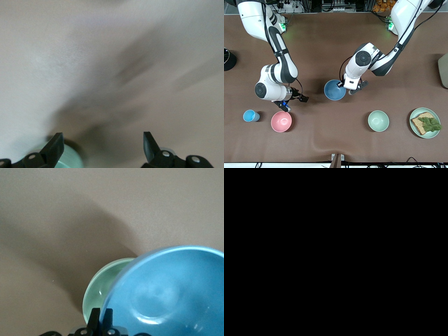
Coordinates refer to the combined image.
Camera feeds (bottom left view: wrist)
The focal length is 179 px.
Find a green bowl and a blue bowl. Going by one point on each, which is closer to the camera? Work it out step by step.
Green bowl: pixel (99, 288), depth ≈ 26.3 cm
Blue bowl: pixel (185, 302), depth ≈ 19.1 cm
Depths: 19.1 < 26.3
Closer: blue bowl
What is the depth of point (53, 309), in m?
0.286
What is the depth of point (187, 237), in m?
0.291
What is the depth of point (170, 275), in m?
0.182
